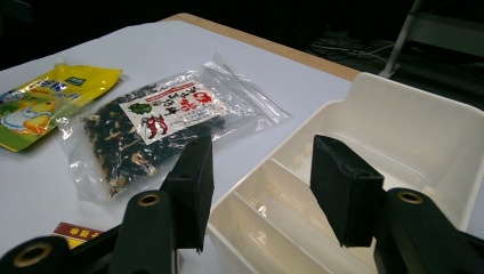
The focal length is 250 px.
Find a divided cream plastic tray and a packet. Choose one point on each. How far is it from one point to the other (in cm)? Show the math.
Divided cream plastic tray: at (413, 131), depth ≈ 26.0 cm
Packet: at (202, 103), depth ≈ 36.1 cm
Gap across the image ≈ 24.2 cm
Depth gap = 36.1 - 26.0 = 10.1 cm
Total distance = √(gap across the image² + depth gap²) = √(24.2² + 10.1²) = 26.2 cm
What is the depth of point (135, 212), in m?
0.06
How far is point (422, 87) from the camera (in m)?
1.51
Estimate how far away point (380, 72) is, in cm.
158.7
